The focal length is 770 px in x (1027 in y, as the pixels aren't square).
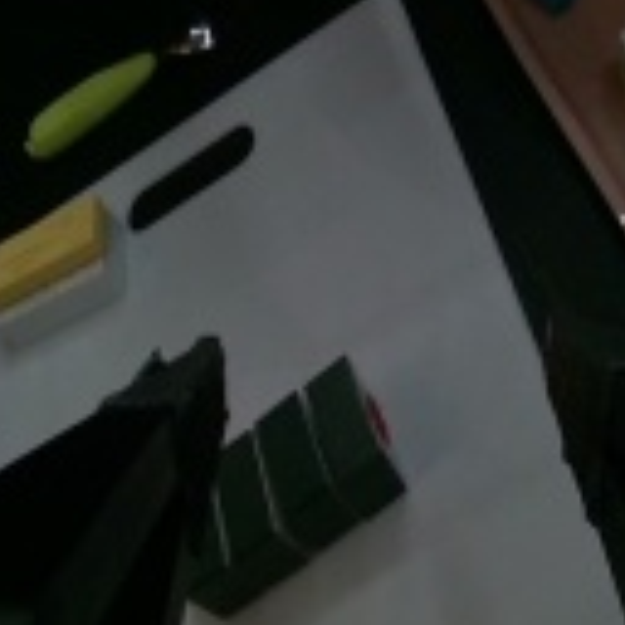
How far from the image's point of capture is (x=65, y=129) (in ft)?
1.564

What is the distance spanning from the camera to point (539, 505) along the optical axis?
0.292 metres

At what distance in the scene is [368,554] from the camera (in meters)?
0.311

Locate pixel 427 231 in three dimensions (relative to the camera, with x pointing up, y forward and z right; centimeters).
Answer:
(2.8, 35.7, 5.4)

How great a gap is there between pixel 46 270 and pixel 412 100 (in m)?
0.201

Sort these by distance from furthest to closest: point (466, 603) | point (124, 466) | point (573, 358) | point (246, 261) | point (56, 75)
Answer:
point (56, 75) > point (246, 261) > point (466, 603) > point (573, 358) > point (124, 466)

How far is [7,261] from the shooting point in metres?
0.416

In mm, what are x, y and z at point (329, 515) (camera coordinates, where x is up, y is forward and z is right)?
(-59, 304, 7)

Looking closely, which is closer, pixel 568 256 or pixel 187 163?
pixel 568 256

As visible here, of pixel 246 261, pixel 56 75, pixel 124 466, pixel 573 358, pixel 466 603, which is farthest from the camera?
pixel 56 75

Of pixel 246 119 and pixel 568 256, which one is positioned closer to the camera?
pixel 568 256

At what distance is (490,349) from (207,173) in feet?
0.601

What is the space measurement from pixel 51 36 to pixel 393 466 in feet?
1.235

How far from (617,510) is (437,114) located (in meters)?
0.279

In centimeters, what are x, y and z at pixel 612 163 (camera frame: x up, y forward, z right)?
(5.0, 33.2, 13.3)

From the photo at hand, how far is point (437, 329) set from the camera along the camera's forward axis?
0.337m

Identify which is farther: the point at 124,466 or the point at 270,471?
the point at 270,471

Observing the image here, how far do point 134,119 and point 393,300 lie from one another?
0.207 m

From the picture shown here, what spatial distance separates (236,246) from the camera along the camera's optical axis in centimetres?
40.0

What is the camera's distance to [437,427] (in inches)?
12.59

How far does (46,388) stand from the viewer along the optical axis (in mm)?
415

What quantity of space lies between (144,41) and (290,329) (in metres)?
0.214

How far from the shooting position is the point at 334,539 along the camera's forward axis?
316 millimetres
